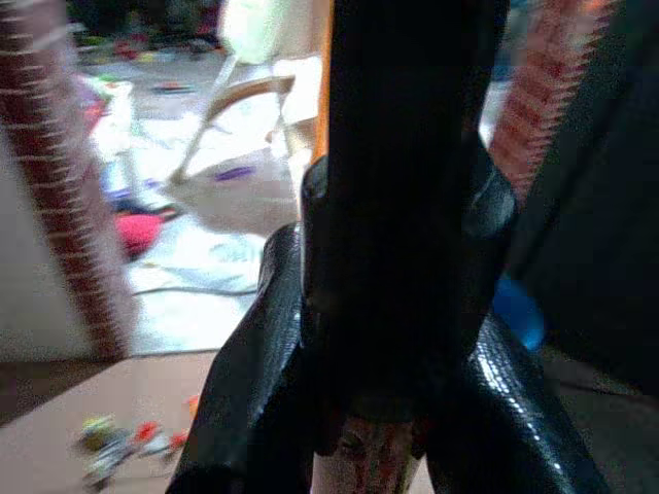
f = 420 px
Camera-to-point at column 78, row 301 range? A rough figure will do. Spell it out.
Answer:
eighty-three centimetres
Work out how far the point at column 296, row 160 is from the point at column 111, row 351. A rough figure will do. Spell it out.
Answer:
sixty-eight centimetres
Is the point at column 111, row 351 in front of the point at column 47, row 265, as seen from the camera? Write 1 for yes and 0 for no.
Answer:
0
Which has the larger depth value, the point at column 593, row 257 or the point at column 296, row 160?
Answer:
the point at column 296, row 160
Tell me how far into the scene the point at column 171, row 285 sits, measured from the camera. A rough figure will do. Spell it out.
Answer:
one hundred thirteen centimetres
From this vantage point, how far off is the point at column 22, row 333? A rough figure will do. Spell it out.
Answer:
eighty-six centimetres
